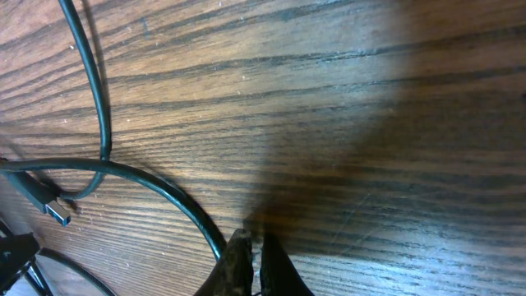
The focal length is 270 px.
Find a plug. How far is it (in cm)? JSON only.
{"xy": [31, 188], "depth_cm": 14.8}
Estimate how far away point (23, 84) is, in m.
0.118
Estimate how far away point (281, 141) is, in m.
0.075
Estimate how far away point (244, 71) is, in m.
0.070
